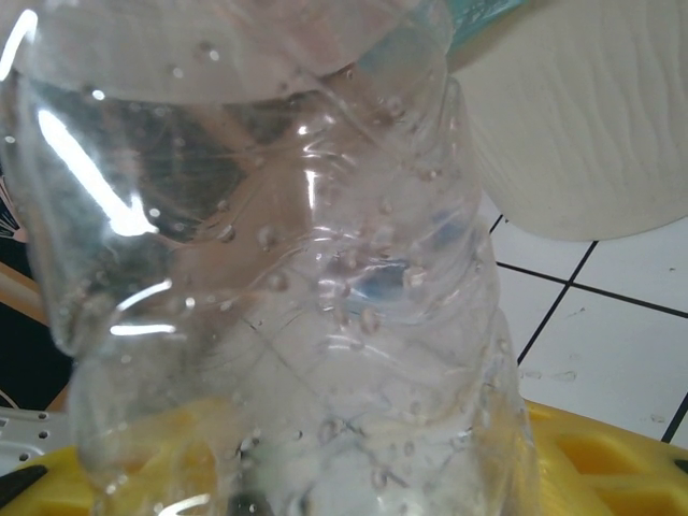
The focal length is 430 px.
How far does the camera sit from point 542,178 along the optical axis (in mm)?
300

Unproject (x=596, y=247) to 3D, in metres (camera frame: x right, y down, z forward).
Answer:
(0.201, -0.012, 0.336)

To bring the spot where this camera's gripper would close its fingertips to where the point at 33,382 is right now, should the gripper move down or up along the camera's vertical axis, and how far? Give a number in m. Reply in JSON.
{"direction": "down", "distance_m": 0.131}

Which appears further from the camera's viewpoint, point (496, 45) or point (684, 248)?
point (684, 248)

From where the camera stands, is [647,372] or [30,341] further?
[30,341]

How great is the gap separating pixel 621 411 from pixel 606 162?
15.6 centimetres

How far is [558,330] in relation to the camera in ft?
1.03

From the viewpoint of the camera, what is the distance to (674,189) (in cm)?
28.3

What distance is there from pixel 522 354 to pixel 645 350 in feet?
0.26

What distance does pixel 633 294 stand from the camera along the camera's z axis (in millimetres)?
296

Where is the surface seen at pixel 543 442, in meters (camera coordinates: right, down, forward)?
(0.032, 0.029, 0.067)

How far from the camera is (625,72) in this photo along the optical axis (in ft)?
0.74

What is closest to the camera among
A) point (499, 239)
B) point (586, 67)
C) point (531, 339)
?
point (586, 67)

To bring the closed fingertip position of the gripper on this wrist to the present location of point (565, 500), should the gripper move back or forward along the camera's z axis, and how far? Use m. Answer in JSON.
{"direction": "back", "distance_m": 0.037}

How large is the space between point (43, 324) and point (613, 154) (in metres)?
0.67

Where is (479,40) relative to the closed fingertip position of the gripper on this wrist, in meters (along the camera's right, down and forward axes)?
(0.069, -0.151, 0.128)

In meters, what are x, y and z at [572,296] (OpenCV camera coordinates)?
(0.175, 0.026, 0.323)

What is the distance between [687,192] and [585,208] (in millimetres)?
62

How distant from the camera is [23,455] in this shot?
29.5 centimetres

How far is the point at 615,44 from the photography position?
0.701ft

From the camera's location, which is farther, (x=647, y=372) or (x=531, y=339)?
(x=531, y=339)

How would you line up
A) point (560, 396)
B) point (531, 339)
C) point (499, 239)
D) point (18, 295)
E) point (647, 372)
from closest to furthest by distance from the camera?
1. point (647, 372)
2. point (560, 396)
3. point (531, 339)
4. point (499, 239)
5. point (18, 295)

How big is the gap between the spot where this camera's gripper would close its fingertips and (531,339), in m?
0.27

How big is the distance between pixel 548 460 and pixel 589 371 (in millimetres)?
262

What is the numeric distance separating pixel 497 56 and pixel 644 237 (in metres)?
0.19

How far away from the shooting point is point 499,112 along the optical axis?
0.26 metres

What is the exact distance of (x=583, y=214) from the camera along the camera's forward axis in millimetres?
315
